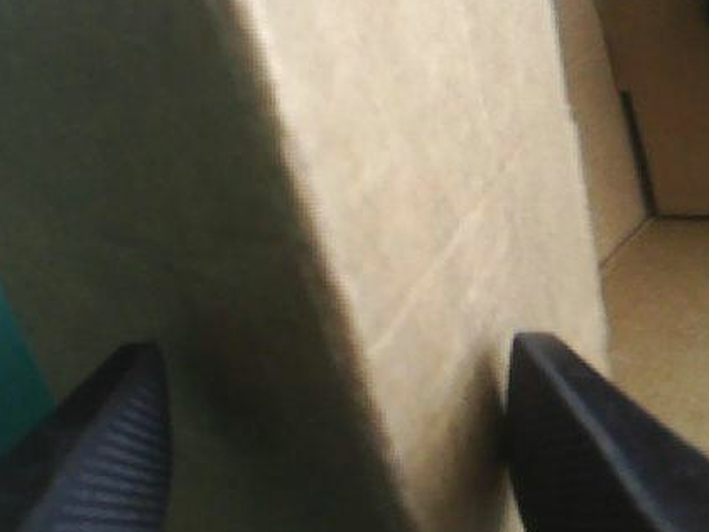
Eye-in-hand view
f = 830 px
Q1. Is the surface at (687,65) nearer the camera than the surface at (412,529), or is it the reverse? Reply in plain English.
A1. The surface at (412,529) is closest.

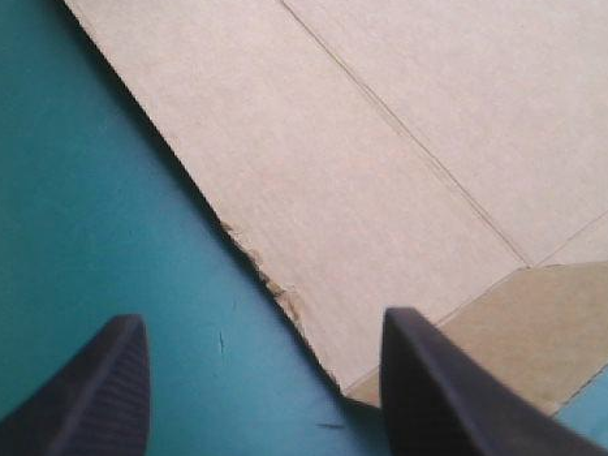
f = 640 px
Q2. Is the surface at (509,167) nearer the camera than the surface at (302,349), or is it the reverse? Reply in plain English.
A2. The surface at (302,349) is closest.

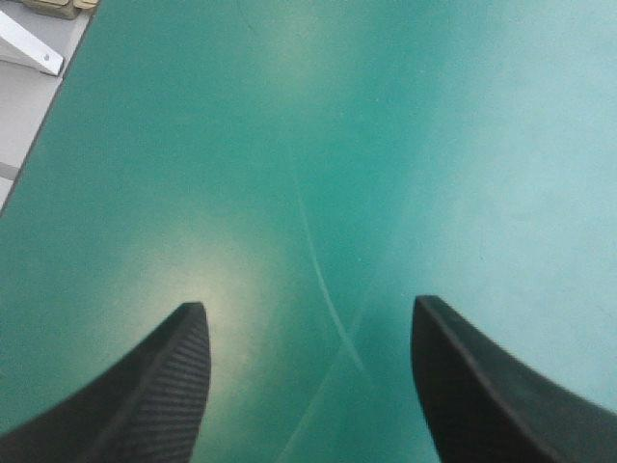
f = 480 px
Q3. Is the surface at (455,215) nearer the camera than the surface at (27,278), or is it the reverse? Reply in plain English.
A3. The surface at (455,215) is closest.

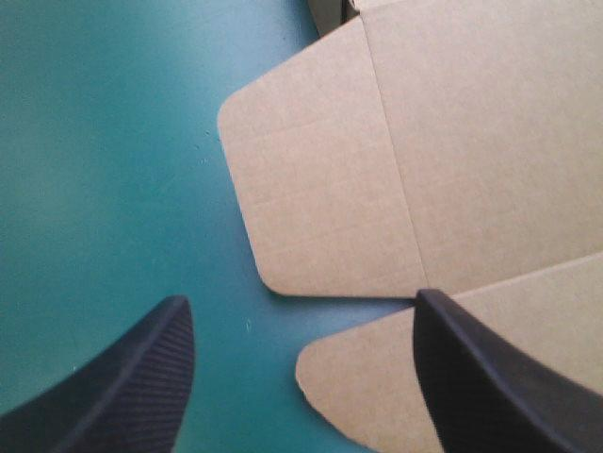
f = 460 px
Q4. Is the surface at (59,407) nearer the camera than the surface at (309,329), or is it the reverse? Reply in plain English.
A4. The surface at (59,407) is closest.

